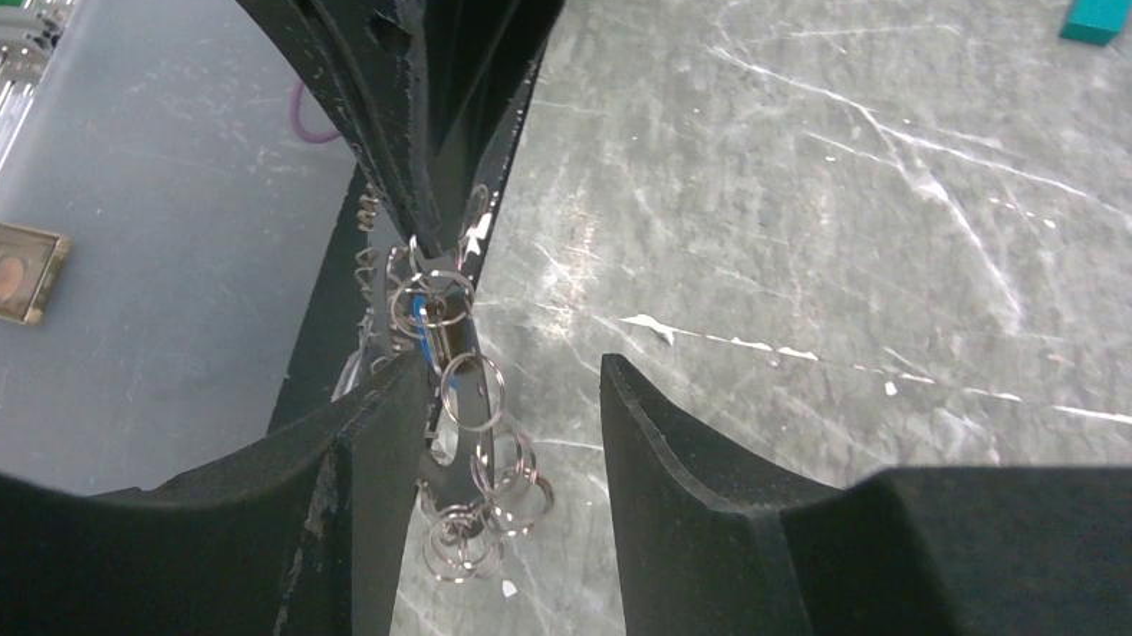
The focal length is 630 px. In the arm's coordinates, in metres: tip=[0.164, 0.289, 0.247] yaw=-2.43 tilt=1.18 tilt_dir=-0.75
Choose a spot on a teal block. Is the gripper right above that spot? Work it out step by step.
Teal block: pixel (1099, 5)
Where the gripper would land: (628, 435)
Offset right in the picture ≈ 0.283 m
Offset up in the picture ≈ 0.236 m
Picture right, in the arm's axes = (cos(yaw), sin(yaw)) = (cos(-2.43), sin(-2.43)) = (-0.757, -0.653)
Picture up, in the arm's axes = (-sin(yaw), cos(yaw)) = (0.653, -0.757)
Move = offset right × picture right + offset up × picture up = 0.283 × (-0.757, -0.653) + 0.236 × (0.653, -0.757) = (-0.060, -0.363) m
New position = tip + move = (0.164, 0.289) + (-0.060, -0.363) = (0.104, -0.074) m
Length of the move = √((-0.060)² + (-0.363)²) = 0.368 m
Lined up (within 0.02 m)? 0.368 ≥ 0.02, so no
